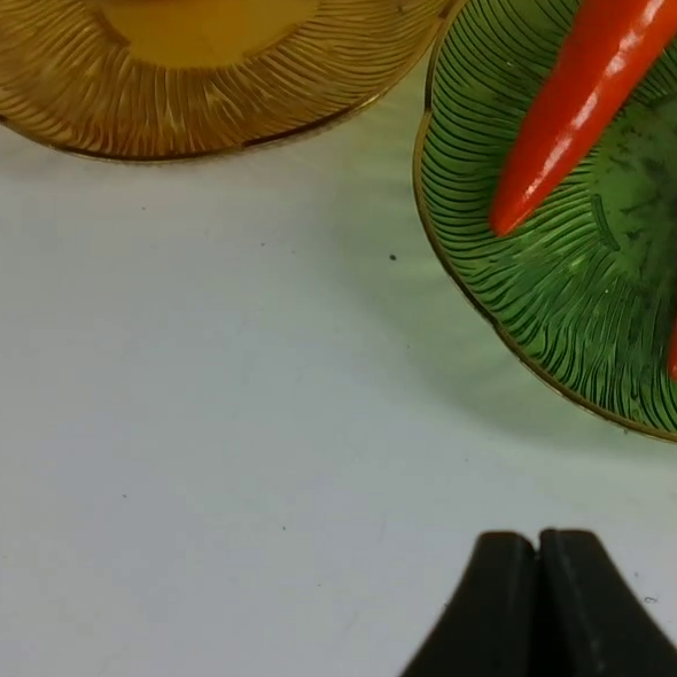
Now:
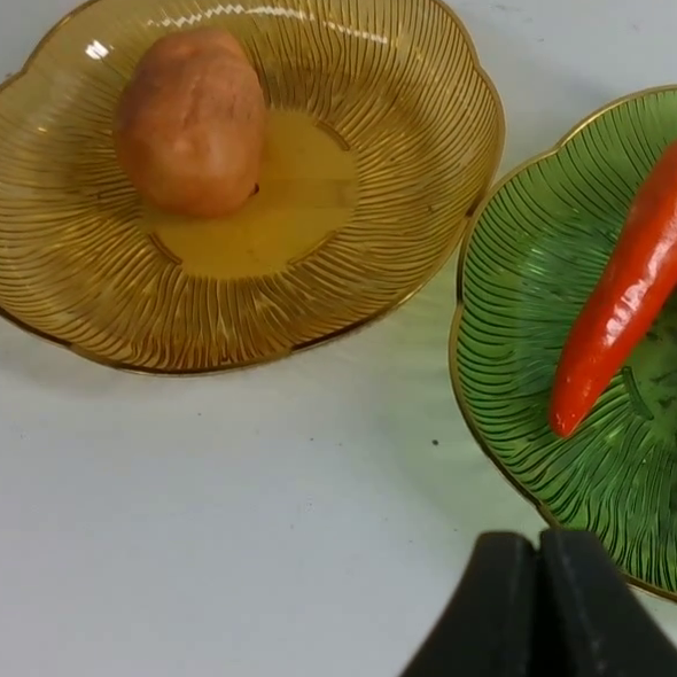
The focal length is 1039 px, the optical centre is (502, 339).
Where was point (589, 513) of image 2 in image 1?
[547, 338]
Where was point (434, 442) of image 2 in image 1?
[392, 257]
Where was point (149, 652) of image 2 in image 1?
[87, 446]
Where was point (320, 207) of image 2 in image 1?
out of view
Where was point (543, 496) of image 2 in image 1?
[502, 317]
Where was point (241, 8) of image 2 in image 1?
out of view
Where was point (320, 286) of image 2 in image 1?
[278, 83]
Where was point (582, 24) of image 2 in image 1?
out of view
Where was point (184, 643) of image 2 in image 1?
[123, 439]
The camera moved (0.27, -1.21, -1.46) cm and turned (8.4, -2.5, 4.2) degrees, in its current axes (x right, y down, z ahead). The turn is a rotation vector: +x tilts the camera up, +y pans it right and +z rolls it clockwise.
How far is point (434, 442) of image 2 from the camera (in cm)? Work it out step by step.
Match in image 1: (392, 257)
Lens distortion: small
Corrected for the turn = (392, 257) rotated by (-8.4, 2.5, -4.2) degrees = (438, 416)
Shift in y = 416 - 442 = -26 px
Pixels from centre = 416 - 339 = 77 px
Depth = (focal length * move down - pixels from centre * move ahead) / shift = (1039 * (-1.21) - 77 * (-1.46)) / (-26) = (-1257.19 - (-112.42)) / (-26) = -1144.77 / (-26) = 44.0 cm
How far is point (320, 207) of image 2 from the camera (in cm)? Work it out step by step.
Match in image 1: out of view, so can't triangulate
Depth ~ 50.7 cm
